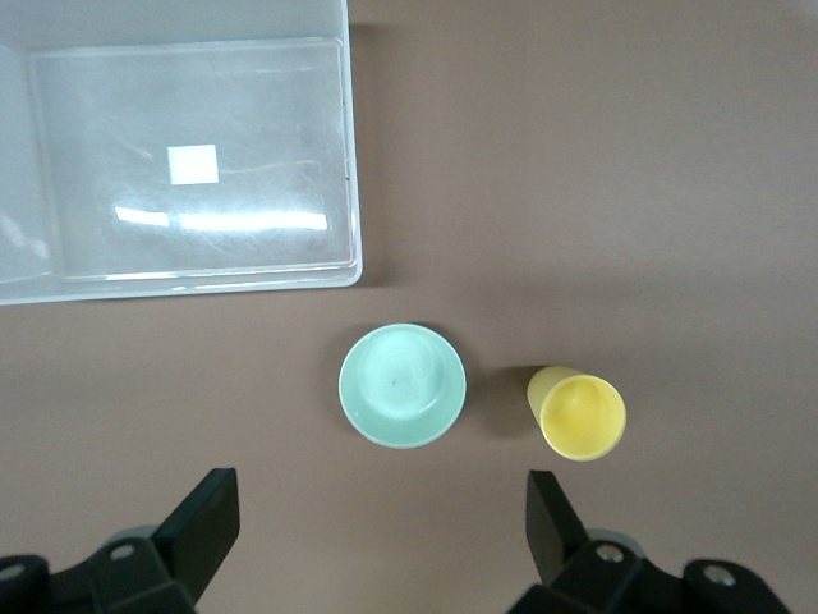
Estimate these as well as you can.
Suppose a robot must pull the yellow cup, not push it, so it ends up further off-centre in the image. Which side of the yellow cup should the gripper hold, right or left? -> Right.
If the image were rotated by four quarter turns, would the yellow cup sit on the right or left? -> Right.
